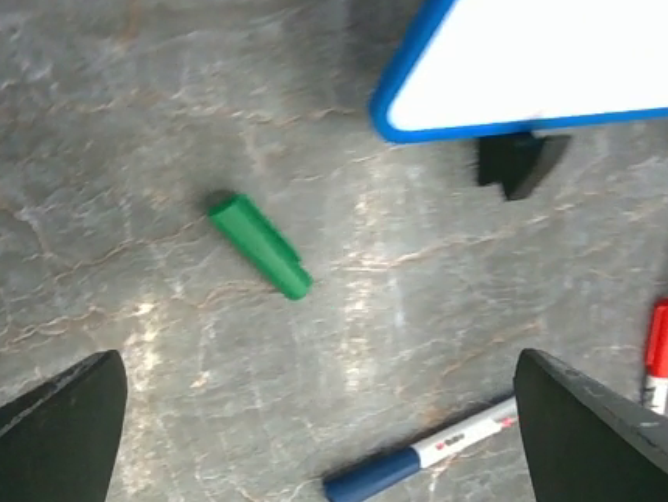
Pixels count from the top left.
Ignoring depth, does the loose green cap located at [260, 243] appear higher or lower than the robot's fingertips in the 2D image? Higher.
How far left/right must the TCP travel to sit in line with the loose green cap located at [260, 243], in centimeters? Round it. Left: 2 centimeters.
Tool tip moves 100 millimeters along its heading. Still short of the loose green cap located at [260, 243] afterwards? No.
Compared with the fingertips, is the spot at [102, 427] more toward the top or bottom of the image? Bottom.
